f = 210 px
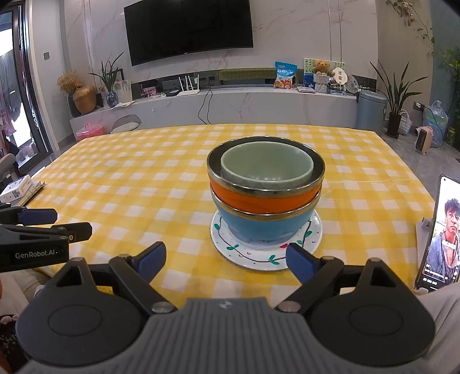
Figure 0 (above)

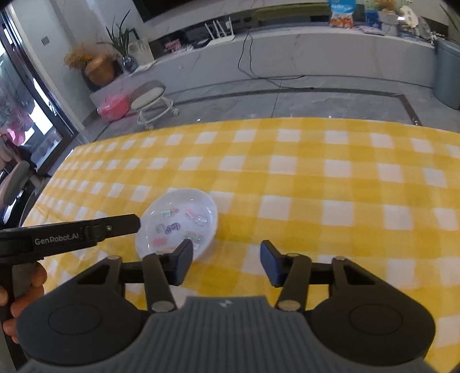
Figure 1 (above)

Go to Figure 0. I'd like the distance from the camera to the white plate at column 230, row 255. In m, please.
0.26
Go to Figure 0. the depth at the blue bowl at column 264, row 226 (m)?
0.21
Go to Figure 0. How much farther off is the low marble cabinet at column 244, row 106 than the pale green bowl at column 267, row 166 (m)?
1.43
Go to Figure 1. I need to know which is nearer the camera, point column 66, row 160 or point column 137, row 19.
point column 66, row 160
